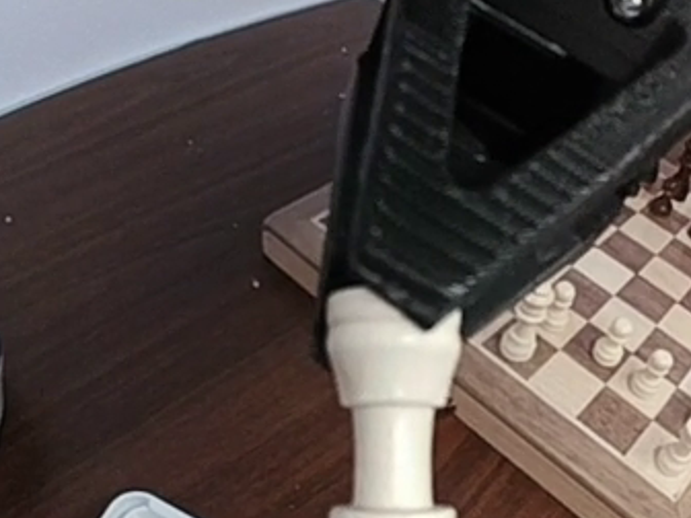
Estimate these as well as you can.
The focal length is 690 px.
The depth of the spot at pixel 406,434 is 83 millimeters.
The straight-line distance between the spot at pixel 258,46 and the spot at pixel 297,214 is 278 millimeters.
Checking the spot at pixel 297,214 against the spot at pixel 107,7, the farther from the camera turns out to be the spot at pixel 107,7.
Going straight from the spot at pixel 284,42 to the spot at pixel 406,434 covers 595 millimeters.
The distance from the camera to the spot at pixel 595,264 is 394 millimeters.
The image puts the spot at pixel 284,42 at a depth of 629 millimeters.
